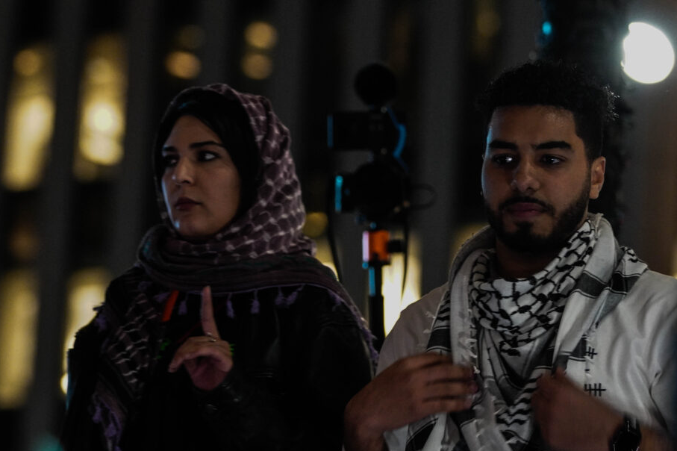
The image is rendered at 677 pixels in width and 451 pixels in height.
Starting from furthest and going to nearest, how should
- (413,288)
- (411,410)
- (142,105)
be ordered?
(142,105)
(413,288)
(411,410)

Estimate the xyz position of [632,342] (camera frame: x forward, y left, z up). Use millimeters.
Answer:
(2542, -658, -261)

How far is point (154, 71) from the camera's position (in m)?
19.5

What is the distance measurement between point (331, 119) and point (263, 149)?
25.8 inches

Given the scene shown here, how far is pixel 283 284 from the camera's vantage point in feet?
11.0

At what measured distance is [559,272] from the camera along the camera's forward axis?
2.66m

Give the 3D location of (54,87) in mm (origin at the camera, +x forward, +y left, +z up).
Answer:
(20351, 5062, 2451)

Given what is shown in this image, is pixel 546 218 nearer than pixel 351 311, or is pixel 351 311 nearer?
pixel 546 218

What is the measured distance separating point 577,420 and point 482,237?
832 mm

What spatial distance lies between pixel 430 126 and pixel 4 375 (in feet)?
27.2

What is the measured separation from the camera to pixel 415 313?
302 centimetres

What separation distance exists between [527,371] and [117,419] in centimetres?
126

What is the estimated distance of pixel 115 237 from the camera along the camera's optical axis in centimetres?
1897

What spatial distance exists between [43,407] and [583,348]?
54.5 ft

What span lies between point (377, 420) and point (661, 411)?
2.06ft

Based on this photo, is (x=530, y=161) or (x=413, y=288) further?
(x=413, y=288)

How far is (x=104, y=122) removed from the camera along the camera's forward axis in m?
20.0

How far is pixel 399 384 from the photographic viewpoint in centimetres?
251

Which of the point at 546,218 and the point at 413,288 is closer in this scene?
the point at 546,218

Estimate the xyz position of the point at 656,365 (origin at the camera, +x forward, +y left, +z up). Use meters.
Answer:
(2.51, -0.70, -0.31)

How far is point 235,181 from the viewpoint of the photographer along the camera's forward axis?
11.5 feet

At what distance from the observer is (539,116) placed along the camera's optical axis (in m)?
2.80

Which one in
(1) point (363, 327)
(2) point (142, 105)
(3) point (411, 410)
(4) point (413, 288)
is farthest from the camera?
(2) point (142, 105)
